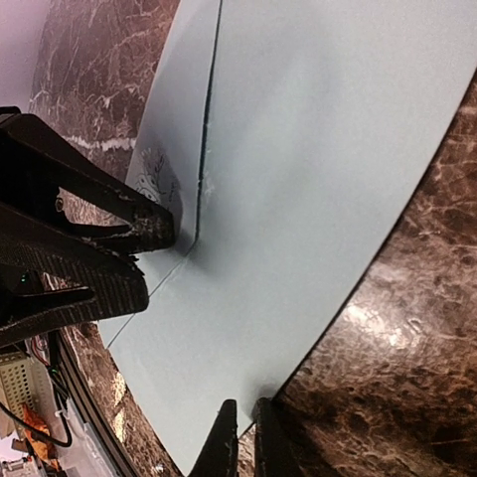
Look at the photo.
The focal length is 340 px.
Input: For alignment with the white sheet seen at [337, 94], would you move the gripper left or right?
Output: Right.
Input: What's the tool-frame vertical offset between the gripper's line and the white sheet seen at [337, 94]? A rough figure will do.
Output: 3 inches up.
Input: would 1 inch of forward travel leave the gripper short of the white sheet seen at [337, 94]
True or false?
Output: False.
